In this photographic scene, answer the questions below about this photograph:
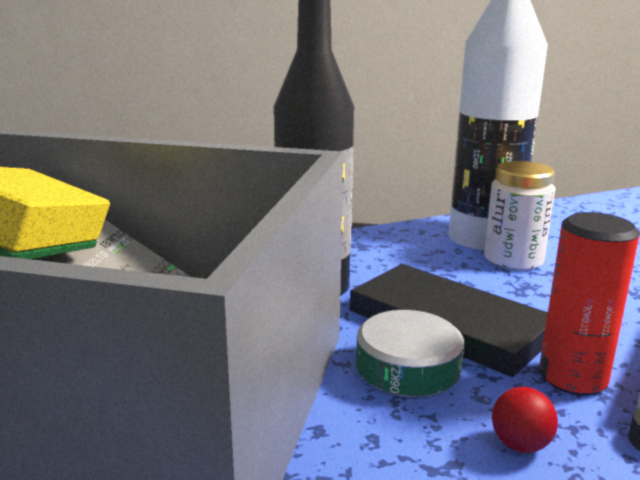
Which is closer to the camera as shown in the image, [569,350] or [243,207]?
[569,350]

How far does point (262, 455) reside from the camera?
359 mm

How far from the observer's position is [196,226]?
55.0 centimetres

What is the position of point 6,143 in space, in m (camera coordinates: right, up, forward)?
(-0.274, 0.084, 0.563)

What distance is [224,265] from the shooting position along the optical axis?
305 mm

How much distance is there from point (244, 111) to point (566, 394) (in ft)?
8.91

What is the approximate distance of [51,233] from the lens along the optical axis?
41.6cm

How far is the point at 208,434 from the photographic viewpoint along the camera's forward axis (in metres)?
0.31

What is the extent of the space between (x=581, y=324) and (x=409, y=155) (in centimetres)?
256.7

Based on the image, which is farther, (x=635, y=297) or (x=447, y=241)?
(x=447, y=241)

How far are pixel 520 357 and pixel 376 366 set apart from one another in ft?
0.40

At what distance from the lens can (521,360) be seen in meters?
0.52

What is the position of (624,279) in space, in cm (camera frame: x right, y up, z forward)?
(21.7, -2.8, 46.1)

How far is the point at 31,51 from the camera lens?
314.3cm

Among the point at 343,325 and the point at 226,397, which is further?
the point at 343,325

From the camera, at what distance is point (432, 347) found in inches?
19.49
